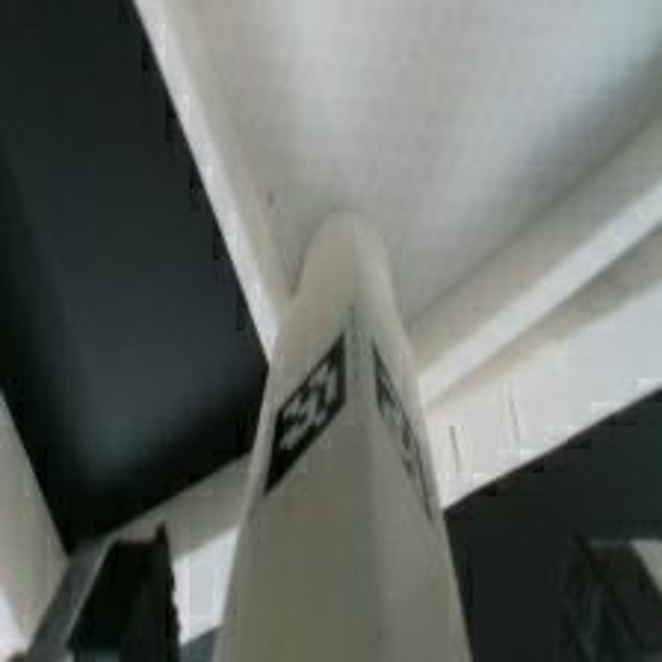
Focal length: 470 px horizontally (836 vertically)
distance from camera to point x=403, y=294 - 18 cm
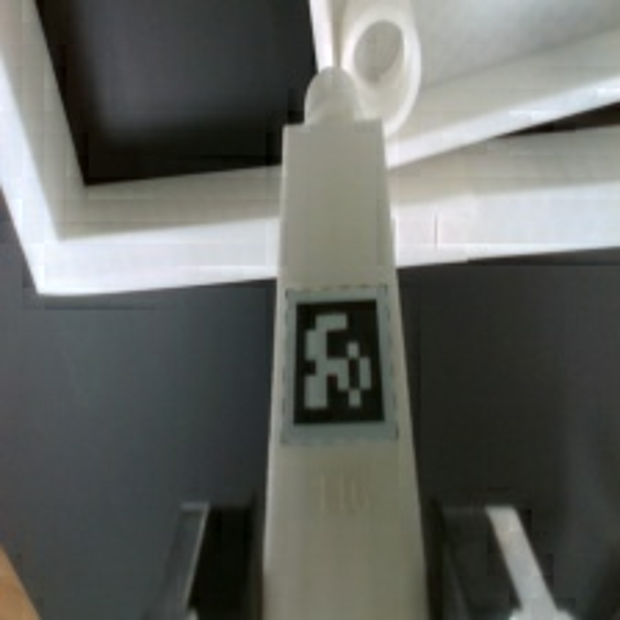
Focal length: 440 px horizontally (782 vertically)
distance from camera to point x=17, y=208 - 21 cm
